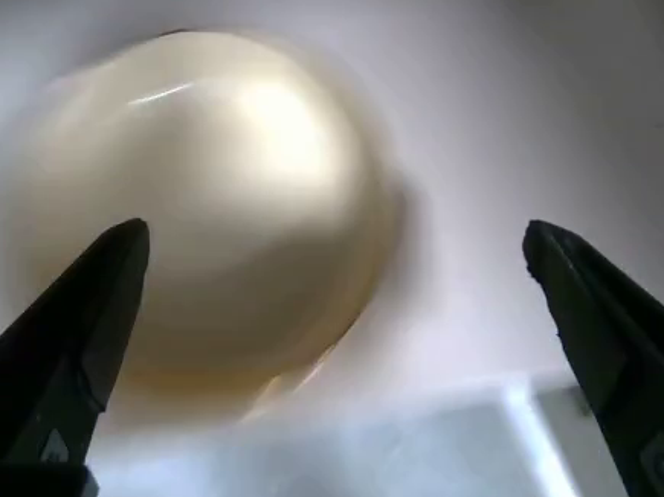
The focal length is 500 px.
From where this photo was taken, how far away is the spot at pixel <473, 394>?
0.176 meters
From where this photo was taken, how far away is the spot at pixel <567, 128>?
0.192 meters
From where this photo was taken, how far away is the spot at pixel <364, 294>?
0.189 meters
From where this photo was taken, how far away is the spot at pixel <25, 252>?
0.198 meters
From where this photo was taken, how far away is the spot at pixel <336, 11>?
0.214 meters
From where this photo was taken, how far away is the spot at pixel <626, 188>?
0.185 meters
